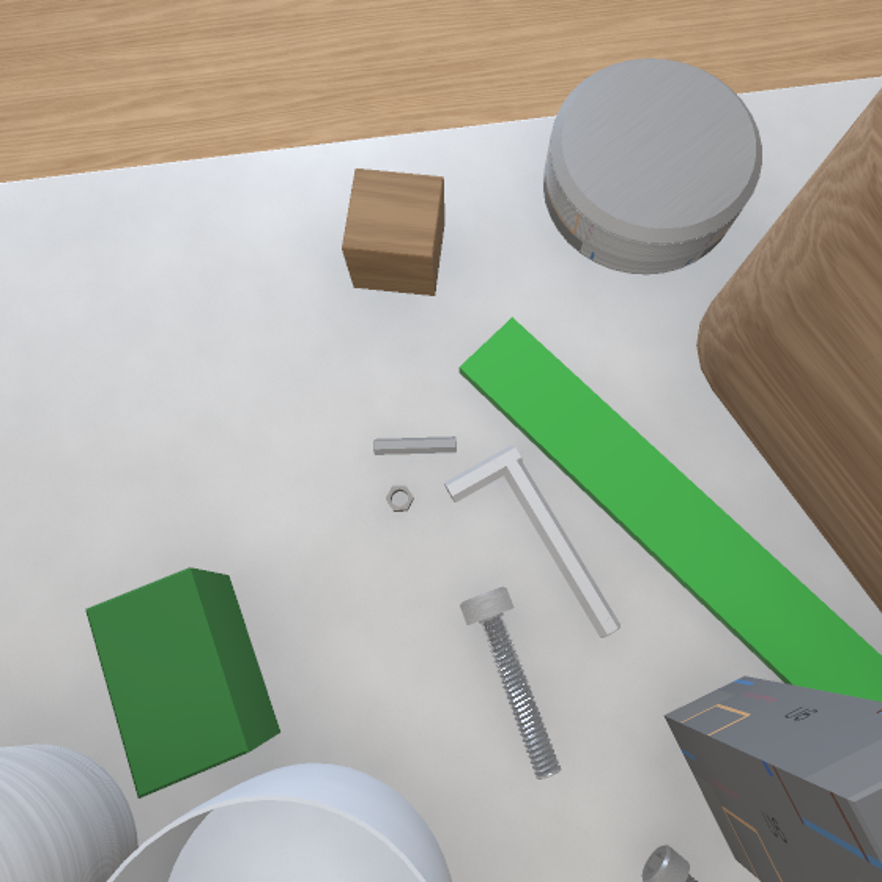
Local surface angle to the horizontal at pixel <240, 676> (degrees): 90
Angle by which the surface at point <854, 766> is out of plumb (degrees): 0
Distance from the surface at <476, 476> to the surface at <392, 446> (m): 0.036
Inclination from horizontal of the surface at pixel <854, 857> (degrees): 90
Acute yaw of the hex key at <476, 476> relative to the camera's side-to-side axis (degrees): 61
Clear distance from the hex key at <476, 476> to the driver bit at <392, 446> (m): 0.009
